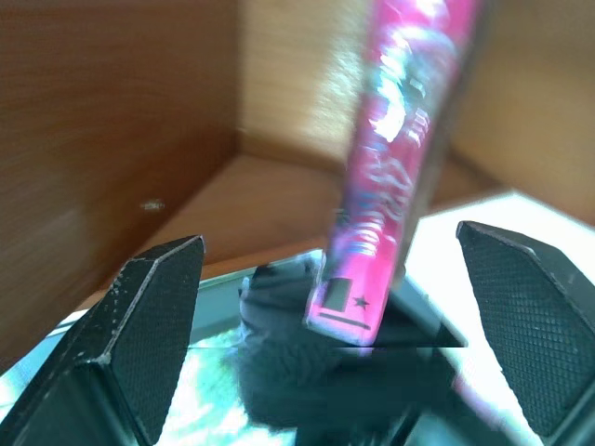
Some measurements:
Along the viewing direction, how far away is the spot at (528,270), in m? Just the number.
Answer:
0.074
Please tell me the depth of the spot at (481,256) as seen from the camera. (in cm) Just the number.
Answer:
9.4
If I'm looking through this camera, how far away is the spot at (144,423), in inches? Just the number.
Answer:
2.7
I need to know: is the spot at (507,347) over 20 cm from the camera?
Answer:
no
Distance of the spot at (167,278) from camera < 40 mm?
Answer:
no
